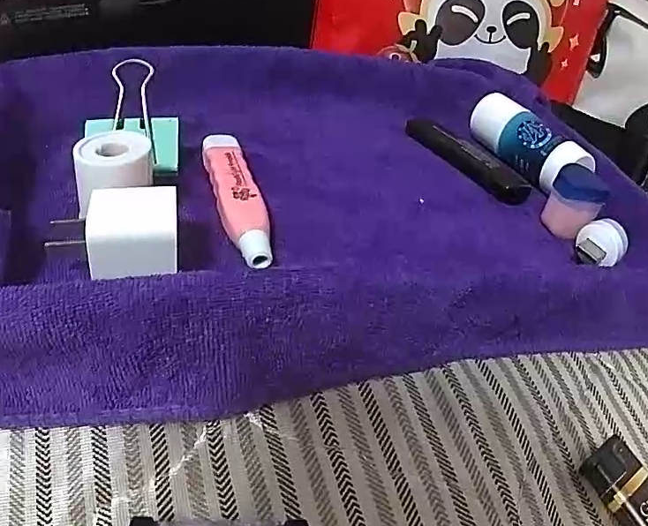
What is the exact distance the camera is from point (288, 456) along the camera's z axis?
0.138 metres

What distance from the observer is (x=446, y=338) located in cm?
16.3

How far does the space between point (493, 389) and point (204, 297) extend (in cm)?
10.3

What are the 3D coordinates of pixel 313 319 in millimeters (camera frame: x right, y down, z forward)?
(-3, 15, 140)

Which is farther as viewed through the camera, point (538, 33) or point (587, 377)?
point (538, 33)

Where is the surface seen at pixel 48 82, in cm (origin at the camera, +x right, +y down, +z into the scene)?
(-13.8, -10.4, 25.2)

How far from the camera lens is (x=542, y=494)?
145mm

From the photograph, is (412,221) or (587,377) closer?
(587,377)

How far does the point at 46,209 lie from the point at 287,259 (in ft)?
0.325

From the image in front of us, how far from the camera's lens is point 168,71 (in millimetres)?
279

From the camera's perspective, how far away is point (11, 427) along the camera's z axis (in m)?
0.123

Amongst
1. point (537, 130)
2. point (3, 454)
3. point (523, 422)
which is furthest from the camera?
point (537, 130)

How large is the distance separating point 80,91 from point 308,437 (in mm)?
221

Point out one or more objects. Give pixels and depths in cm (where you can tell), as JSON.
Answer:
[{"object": "white charger", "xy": [132, 232], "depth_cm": 15.7}, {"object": "white USB adapter", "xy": [601, 242], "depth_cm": 23.8}, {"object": "purple towel", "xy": [314, 278], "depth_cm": 13.9}, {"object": "pink pen", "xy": [237, 197], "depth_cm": 20.2}, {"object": "black stick", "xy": [470, 161], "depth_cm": 28.6}, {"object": "green binder clip", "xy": [138, 119]}]

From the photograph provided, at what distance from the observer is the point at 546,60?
39.1cm

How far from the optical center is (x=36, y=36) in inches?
11.11

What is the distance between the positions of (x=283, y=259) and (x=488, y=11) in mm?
273

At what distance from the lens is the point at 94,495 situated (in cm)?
11.6
